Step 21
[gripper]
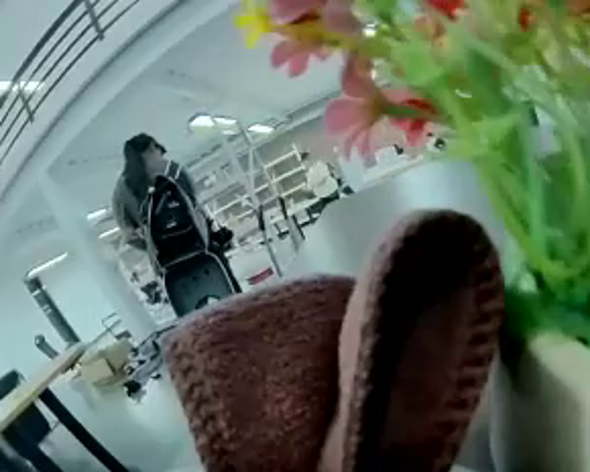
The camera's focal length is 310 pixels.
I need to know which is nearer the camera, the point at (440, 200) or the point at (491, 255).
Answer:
point at (491, 255)
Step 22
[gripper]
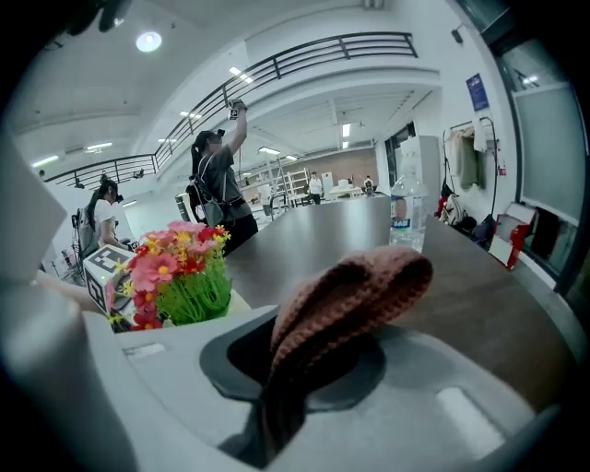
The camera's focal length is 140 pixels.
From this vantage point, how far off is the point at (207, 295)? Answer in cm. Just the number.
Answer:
13
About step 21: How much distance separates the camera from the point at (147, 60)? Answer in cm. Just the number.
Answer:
237
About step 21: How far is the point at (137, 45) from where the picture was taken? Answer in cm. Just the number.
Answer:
235
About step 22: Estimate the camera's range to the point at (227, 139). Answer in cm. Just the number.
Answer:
254
